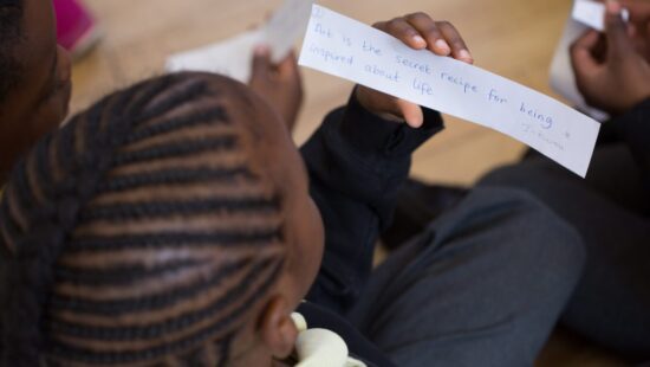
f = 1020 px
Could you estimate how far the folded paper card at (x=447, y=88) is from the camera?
26.7 inches
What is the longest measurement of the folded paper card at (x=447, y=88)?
8.1 inches
